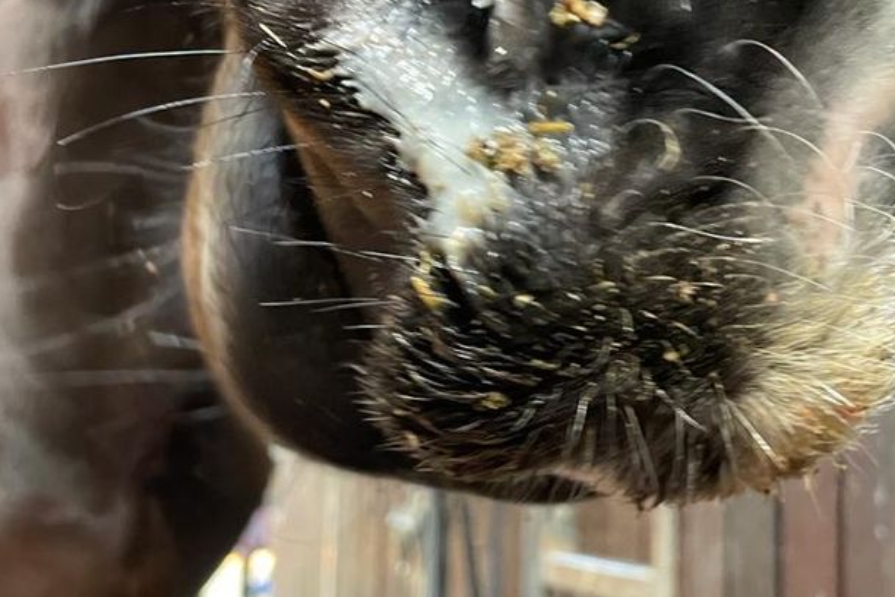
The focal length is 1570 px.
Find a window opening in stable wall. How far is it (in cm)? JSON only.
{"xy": [613, 555], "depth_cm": 133.6}
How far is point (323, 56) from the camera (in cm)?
66.8
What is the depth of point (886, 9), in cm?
64.6
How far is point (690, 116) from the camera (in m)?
0.65
